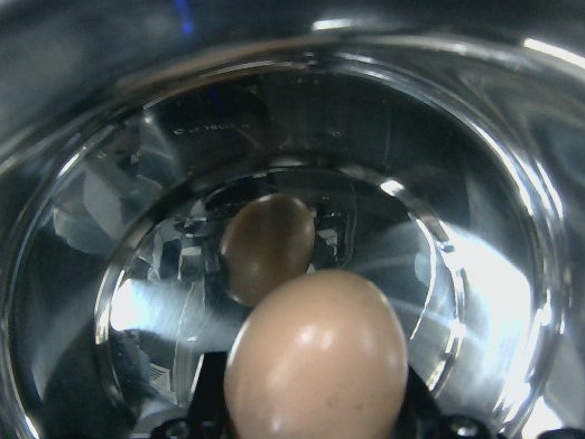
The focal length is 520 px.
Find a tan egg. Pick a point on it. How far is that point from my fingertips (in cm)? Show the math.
Where the fingertips would meet: pixel (301, 381), depth ≈ 16.0 cm
Tan egg: pixel (317, 367), depth ≈ 11.7 cm
Forward = object depth − fingertip depth = 11.7 − 16.0 = -4.3 cm
Right of the fingertips ≈ 0.0 cm
Down from the fingertips ≈ -1.9 cm
Total distance = √(forward² + right² + down²) = √((-4.3)² + 0.0² + (-1.9)²) = 4.7 cm
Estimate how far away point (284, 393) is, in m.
0.118
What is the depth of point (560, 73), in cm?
11.1
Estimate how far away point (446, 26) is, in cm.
10.1
